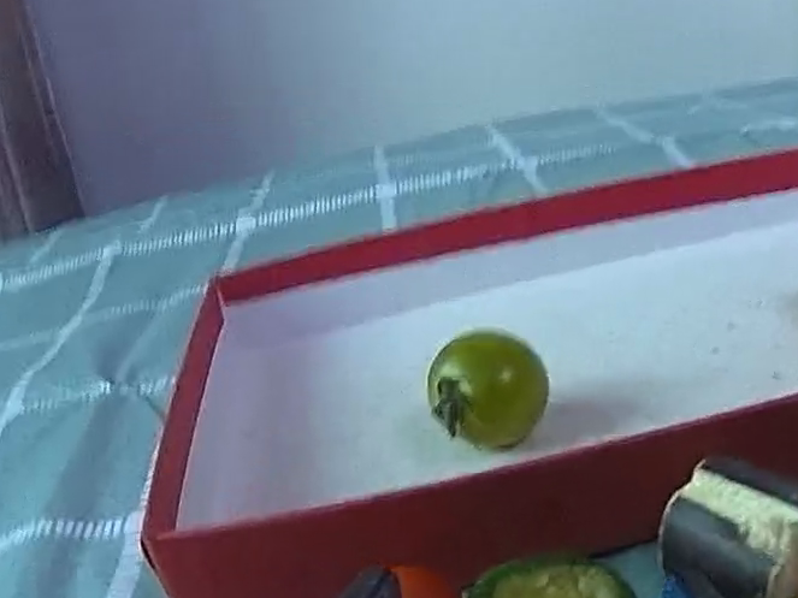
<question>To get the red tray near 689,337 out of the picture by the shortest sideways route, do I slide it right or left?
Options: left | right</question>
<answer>right</answer>
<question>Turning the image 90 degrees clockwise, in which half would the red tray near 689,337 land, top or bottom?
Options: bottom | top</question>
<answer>bottom</answer>
